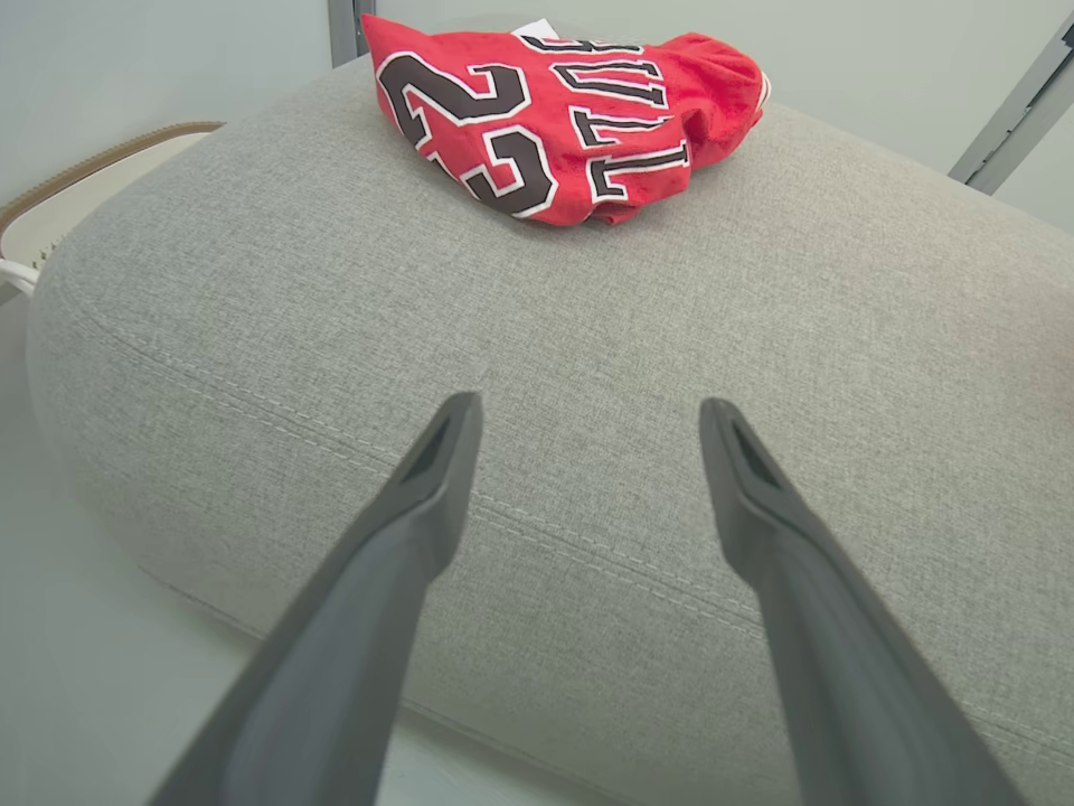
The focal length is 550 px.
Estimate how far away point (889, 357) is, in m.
0.27
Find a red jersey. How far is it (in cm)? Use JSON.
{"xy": [563, 118], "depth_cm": 25.9}
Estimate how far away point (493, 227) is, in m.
0.27
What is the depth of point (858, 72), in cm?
75.6
